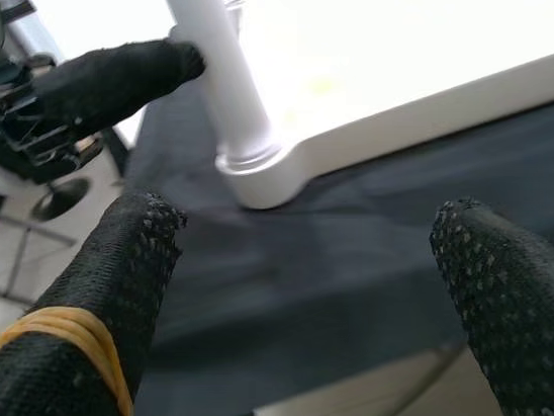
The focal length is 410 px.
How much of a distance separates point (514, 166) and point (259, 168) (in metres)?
0.17

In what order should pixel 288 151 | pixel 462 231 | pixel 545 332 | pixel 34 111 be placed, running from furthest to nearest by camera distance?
pixel 288 151, pixel 34 111, pixel 462 231, pixel 545 332

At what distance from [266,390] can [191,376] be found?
1.64 inches

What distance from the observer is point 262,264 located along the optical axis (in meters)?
0.26

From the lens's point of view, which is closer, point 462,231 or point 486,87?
point 462,231

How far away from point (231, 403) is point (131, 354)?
160 mm

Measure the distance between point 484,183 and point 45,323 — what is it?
26.5cm

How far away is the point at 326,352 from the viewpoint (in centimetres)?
21.6

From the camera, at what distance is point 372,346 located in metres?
0.21

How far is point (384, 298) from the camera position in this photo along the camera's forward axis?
22.2 centimetres

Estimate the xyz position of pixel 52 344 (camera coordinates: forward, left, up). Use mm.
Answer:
(56, 31, -19)

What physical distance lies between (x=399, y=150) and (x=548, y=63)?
0.356ft

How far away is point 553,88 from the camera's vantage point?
28.0 cm

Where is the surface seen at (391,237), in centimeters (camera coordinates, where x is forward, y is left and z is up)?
(24.8, -6.9, -1.7)

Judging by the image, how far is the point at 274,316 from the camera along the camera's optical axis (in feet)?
0.76

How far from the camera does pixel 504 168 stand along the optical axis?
266mm

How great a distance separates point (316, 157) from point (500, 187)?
11.9 cm

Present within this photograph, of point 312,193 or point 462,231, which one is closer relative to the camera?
point 462,231

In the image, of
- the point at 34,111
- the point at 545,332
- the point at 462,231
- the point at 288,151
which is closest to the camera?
the point at 545,332

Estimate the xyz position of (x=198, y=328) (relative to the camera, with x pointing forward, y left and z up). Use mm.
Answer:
(234, 45, -69)

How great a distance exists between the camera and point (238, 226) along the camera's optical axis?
29.3 cm

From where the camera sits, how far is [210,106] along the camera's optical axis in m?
0.26
